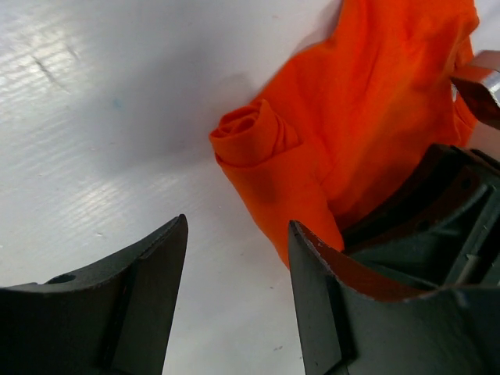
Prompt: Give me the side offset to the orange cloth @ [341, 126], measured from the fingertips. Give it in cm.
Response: Estimate: 7.0 cm right.

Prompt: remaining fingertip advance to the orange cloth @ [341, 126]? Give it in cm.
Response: 9.2 cm along the approach axis.

